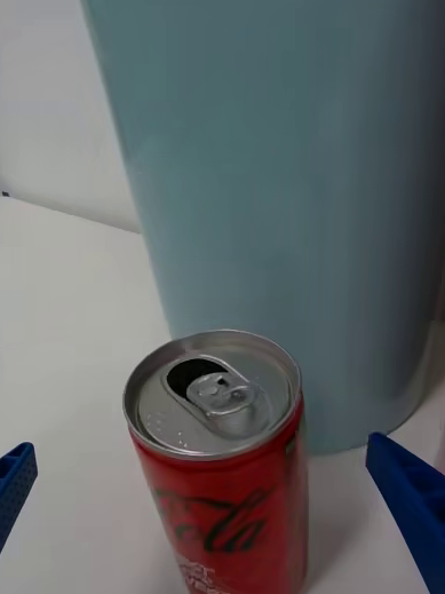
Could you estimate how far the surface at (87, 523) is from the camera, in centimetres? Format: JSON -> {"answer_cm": 20.5}
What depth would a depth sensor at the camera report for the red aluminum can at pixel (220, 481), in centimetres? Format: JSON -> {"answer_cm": 11.2}
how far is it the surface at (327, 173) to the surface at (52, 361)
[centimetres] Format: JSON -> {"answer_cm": 24.8}
